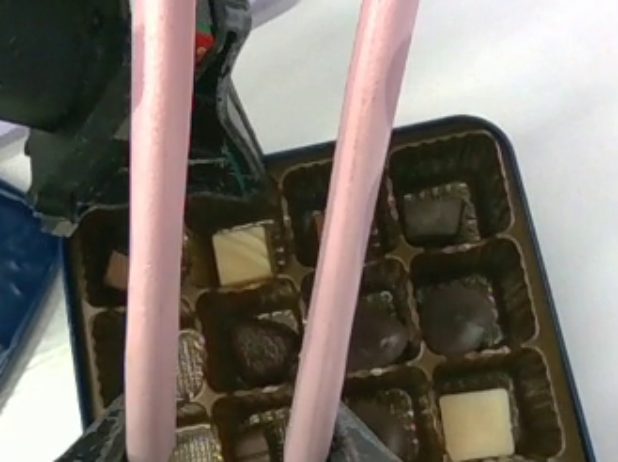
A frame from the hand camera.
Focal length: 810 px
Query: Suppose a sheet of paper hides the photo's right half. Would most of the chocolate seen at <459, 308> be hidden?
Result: Yes.
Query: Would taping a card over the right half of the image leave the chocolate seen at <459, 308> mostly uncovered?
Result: No.
